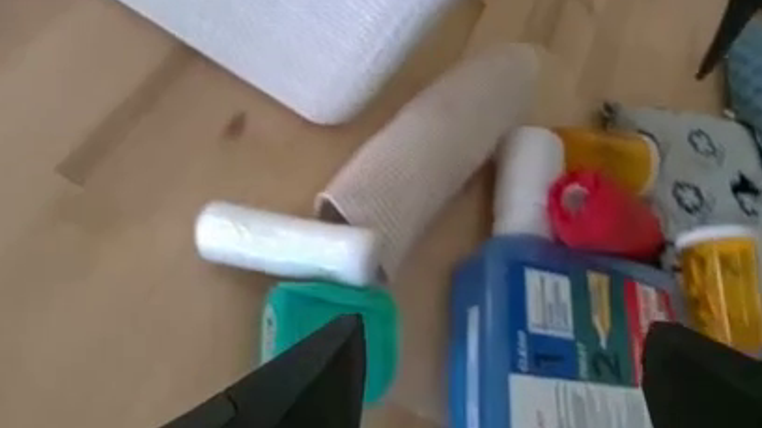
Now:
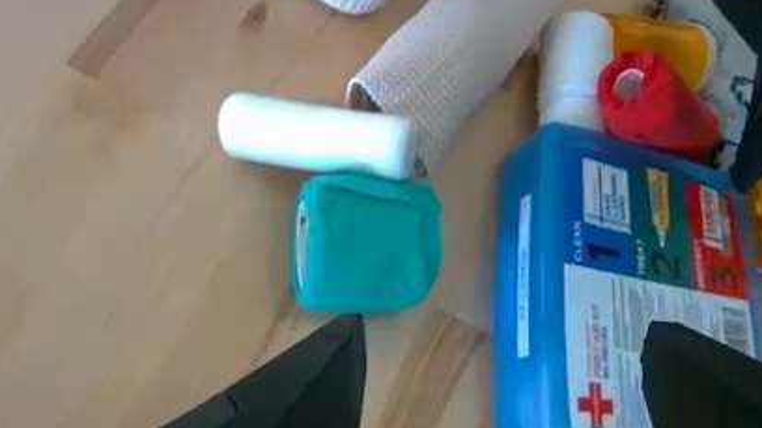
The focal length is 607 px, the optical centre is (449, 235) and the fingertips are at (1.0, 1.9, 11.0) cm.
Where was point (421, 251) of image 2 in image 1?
[379, 353]
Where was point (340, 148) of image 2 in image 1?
[307, 257]
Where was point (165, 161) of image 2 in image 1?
[144, 266]
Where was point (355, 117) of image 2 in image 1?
[323, 228]
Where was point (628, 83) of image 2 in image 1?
[573, 197]
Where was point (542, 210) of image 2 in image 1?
[489, 321]
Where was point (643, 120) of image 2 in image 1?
[587, 229]
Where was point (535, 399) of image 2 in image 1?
out of view
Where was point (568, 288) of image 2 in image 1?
[514, 398]
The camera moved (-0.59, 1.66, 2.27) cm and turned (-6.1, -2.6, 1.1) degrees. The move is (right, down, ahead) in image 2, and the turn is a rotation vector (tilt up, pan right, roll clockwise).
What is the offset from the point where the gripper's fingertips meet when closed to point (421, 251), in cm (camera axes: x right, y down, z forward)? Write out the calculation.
In image 1: (379, 353)
Lens distortion: small
Without the rotation = (379, 353) rotated by (6.1, 2.6, -1.1) degrees = (409, 288)
Parallax in y = 288 - 251 = 37 px
Pixels from centre = 288 - 235 = 53 px
Depth = (focal length * move down - pixels from centre * move ahead) / parallax = (607 * 1.66 - 53 * 2.27) / 37 = (1007.62 - 120.31) / 37 = 887.31 / 37 = 24.0 cm
Right of the camera = (x - centre x) * depth / focal length = (421 - 449) * 24.0 / 607 = -1.1 cm
Down from the camera = (y - centre y) * depth / focal length = (251 - 235) * 24.0 / 607 = 0.6 cm
Offset = (right, down, depth) - fingertips = (-1.1, 0.6, 24.0) - (1.0, 1.9, 11.0) = (-2.1, -1.3, 13.0) cm
Would the fingertips close on that exact spot? no
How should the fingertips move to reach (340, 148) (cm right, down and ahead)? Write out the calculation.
In image 1: (307, 257)
Lens distortion: small
Without the rotation = (307, 257) rotated by (6.1, 2.6, -1.1) degrees = (335, 195)
Parallax in y = 195 - 148 = 47 px
Pixels from centre = 195 - 235 = -40 px
Depth = (focal length * move down - pixels from centre * move ahead) / parallax = (607 * 1.66 - (-40) * 2.27) / 47 = (1007.62 - (-90.8)) / 47 = 1098.42 / 47 = 23.4 cm
Right of the camera = (x - centre x) * depth / focal length = (340 - 449) * 23.4 / 607 = -4.2 cm
Down from the camera = (y - centre y) * depth / focal length = (148 - 235) * 23.4 / 607 = -3.4 cm
Offset = (right, down, depth) - fingertips = (-4.2, -3.4, 23.4) - (1.0, 1.9, 11.0) = (-5.2, -5.3, 12.4) cm
Would the fingertips close on that exact spot? no
